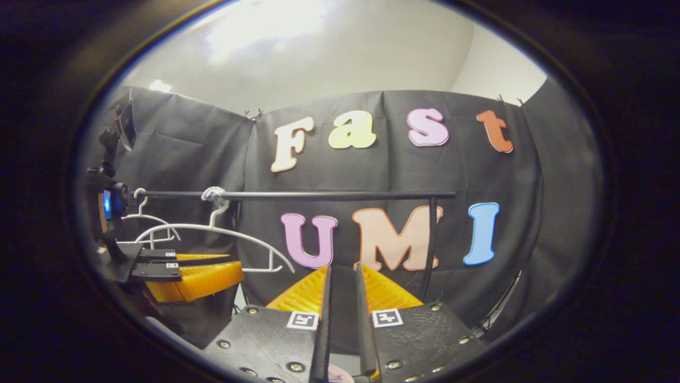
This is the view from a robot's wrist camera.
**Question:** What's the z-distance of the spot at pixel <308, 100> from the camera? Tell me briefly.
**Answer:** Maybe 35.8 inches.

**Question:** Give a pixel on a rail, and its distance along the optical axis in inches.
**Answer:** <319, 194>, 11.9 inches

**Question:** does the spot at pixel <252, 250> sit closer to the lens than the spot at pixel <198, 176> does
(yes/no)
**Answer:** No

